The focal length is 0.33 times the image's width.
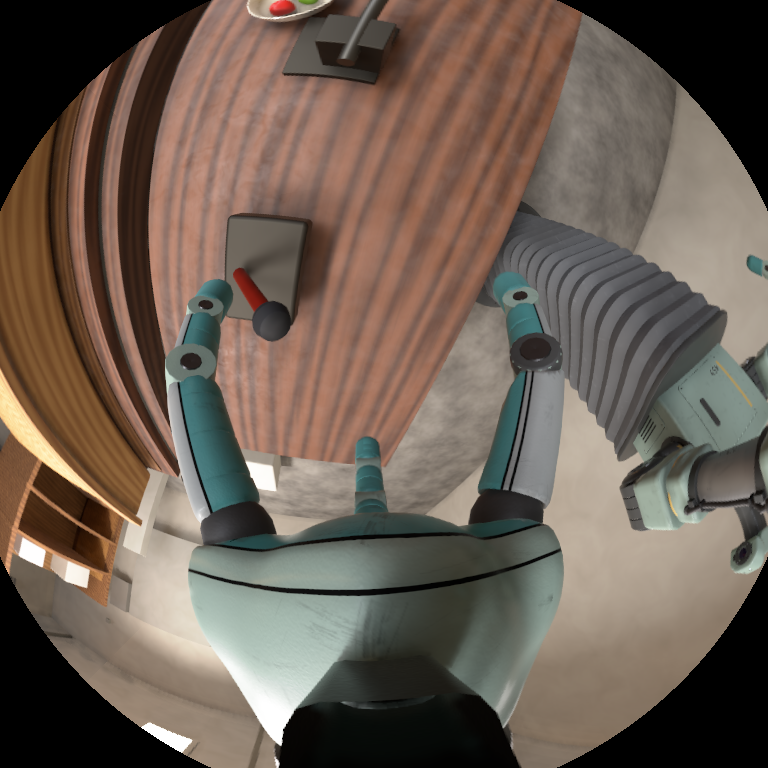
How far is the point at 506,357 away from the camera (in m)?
1.675

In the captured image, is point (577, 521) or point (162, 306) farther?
point (577, 521)

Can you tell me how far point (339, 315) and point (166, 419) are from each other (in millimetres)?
963

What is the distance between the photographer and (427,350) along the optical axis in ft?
1.817

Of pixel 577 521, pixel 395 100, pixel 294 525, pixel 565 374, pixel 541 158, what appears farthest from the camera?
pixel 294 525

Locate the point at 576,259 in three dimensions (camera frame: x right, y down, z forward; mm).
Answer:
(455, -294, 427)

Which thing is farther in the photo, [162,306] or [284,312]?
[162,306]

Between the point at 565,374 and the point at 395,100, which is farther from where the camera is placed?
the point at 565,374

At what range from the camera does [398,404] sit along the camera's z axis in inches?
26.10

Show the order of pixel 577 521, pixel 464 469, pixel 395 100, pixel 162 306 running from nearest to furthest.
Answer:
pixel 395 100 → pixel 162 306 → pixel 577 521 → pixel 464 469

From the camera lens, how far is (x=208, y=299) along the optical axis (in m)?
0.084

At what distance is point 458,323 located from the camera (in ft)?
1.680

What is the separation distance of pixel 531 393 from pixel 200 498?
0.280ft

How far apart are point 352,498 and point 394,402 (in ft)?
9.236

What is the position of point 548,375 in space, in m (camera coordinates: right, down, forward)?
(0.047, -0.002, 0.062)

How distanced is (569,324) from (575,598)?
2.145 meters

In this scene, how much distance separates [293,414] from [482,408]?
1.749 meters

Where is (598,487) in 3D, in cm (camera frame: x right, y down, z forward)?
(155.9, 75.2, 126.9)

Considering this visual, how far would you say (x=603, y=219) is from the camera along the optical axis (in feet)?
3.104

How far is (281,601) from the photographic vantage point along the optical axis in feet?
0.072

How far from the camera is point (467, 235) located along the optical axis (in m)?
0.386

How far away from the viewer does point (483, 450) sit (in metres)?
2.512

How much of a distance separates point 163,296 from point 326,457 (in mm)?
676
